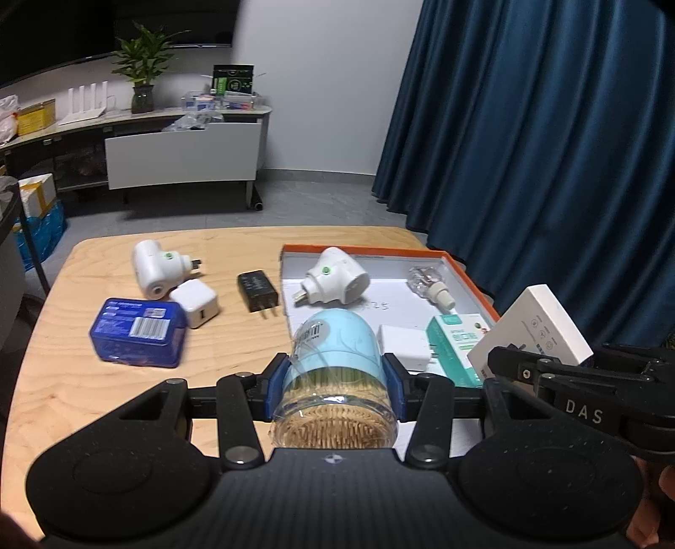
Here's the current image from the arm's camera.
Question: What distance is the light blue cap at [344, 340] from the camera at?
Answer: about 13 centimetres

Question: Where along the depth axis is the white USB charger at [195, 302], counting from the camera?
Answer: about 28 centimetres

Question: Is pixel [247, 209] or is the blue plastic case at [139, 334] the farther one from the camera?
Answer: pixel [247, 209]

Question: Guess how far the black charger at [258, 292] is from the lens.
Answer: about 32 centimetres

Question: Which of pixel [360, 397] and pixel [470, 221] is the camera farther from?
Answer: pixel [470, 221]

